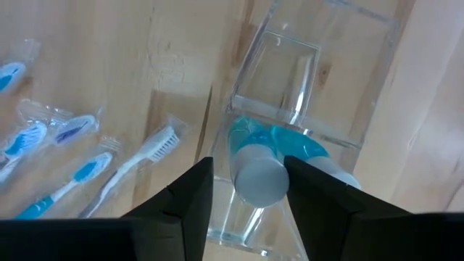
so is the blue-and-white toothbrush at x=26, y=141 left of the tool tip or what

yes

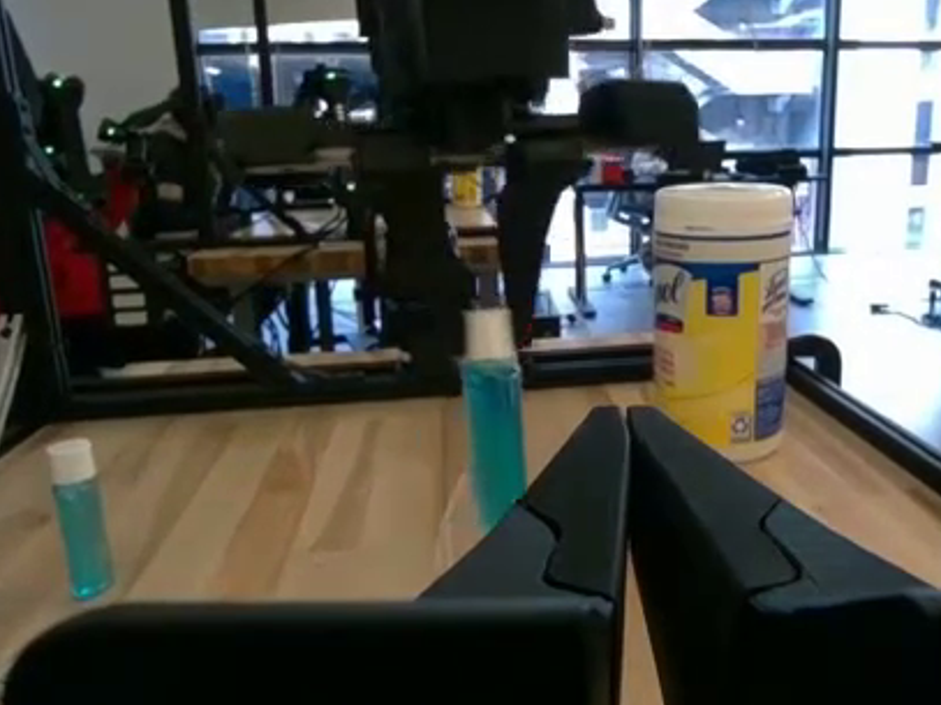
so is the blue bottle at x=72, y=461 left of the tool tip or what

yes

